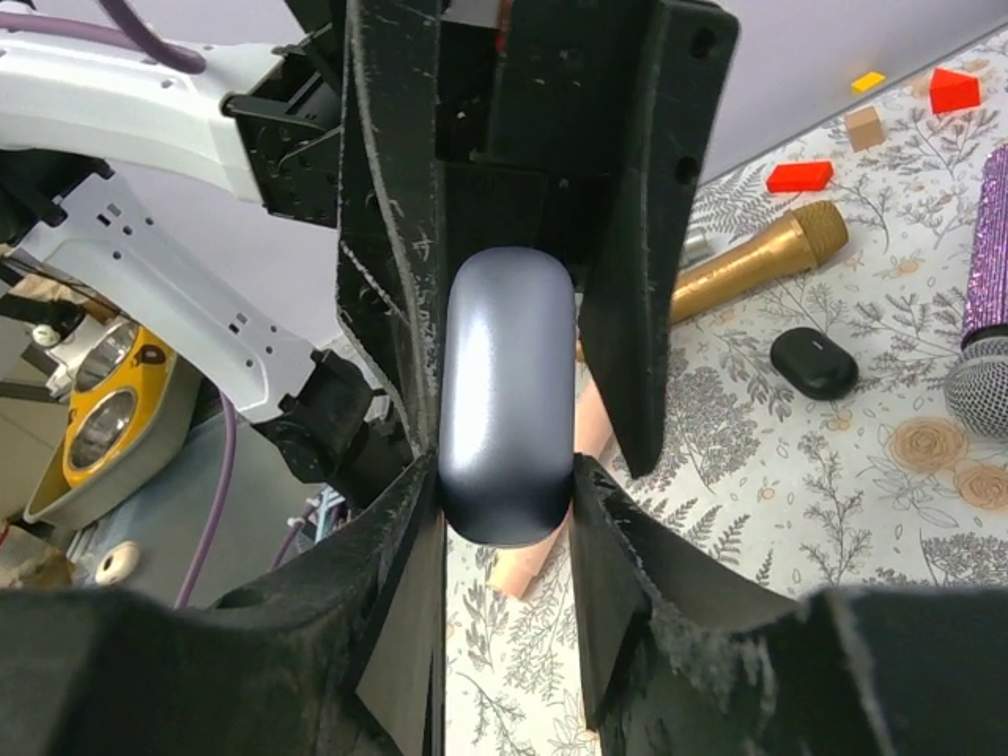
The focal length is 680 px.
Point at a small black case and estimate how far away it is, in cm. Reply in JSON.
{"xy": [819, 369], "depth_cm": 43.8}
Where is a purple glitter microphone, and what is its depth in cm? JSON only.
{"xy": [1000, 385], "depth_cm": 34.5}
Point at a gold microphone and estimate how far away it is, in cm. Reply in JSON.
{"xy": [805, 237], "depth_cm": 50.2}
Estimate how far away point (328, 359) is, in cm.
54.7
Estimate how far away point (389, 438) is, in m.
0.644
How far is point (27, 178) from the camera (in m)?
0.393
